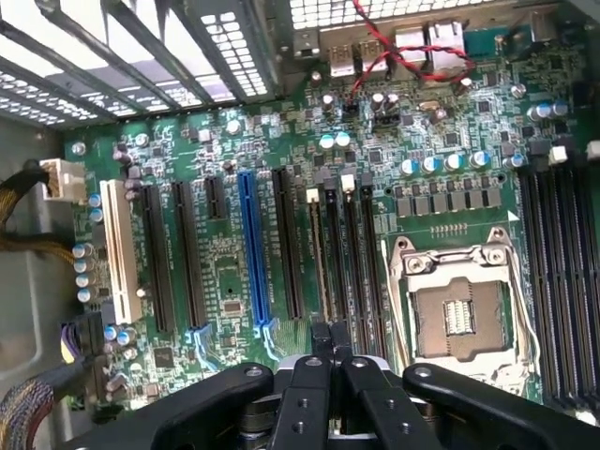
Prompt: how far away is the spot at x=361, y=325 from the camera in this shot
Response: 8.6 inches

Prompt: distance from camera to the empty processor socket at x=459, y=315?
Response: 8.5 inches

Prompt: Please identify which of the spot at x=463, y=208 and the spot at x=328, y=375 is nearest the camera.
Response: The spot at x=328, y=375

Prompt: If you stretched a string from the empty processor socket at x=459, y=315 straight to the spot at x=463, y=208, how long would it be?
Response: 2.5 inches

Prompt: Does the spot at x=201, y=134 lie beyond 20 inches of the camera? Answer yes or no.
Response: No

